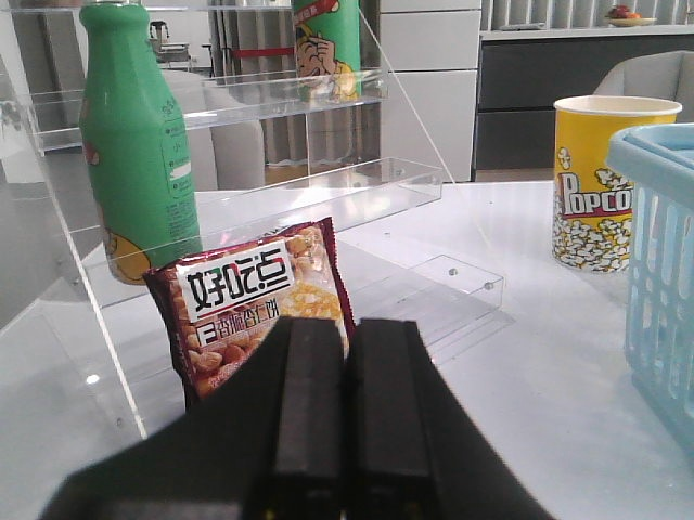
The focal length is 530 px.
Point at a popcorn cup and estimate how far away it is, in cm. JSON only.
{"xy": [595, 179], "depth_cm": 54.6}
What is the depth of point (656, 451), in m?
0.345
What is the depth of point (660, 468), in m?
0.331
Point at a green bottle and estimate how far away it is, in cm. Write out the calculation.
Position in the image: (136, 142)
Opposite edges: (83, 150), (185, 129)
Apparent size = sqrt((185 - 83)^2 + (150 - 129)^2) = 104 px
Physical size: about 6.5 cm
Distance = focal length * physical size / apparent size = 530 * 6.5 / 104 = 33.1 cm
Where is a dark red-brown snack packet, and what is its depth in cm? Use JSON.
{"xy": [255, 297], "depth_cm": 36.3}
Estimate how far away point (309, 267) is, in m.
0.391
